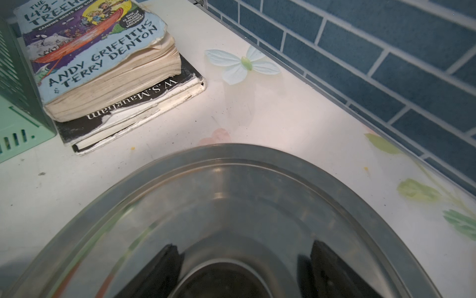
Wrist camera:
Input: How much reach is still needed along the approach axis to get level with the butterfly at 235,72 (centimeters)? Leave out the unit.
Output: 19.7
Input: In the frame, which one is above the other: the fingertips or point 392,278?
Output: the fingertips
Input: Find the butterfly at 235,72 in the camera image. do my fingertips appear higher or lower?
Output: lower
